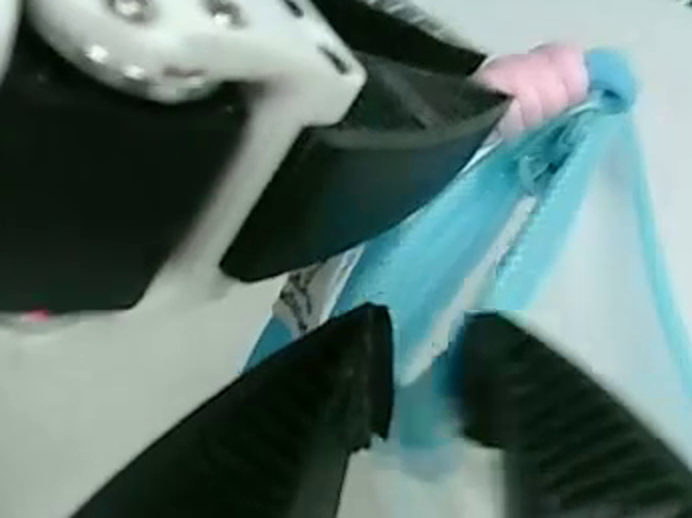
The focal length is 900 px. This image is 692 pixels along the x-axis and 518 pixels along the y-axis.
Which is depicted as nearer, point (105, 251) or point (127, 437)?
point (105, 251)

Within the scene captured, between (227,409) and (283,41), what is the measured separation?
48 millimetres

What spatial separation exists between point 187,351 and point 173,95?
0.274 metres

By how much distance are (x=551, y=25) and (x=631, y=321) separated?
252 millimetres

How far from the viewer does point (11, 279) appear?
0.415ft

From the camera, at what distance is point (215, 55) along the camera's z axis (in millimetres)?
114

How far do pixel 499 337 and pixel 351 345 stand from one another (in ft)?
0.072

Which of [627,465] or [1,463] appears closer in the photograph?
[627,465]

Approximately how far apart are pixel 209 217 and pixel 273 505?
0.156ft

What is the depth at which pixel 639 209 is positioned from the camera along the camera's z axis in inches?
17.12

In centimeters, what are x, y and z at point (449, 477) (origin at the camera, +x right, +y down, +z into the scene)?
(3.8, 8.0, 33.5)

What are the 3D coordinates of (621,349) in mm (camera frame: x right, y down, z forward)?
(117, 39, 377)

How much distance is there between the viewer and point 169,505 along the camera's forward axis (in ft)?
0.328

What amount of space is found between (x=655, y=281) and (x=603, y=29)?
22.8cm

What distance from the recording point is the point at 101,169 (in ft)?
0.387

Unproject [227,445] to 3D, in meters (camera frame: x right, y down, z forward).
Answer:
(-0.014, 0.022, 0.110)

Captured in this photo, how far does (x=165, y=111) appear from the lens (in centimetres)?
11.6

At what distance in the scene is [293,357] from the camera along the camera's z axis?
130 mm

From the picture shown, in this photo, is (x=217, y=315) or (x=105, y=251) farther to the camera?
(x=217, y=315)

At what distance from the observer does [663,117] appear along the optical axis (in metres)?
0.496

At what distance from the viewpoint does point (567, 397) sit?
0.115 m
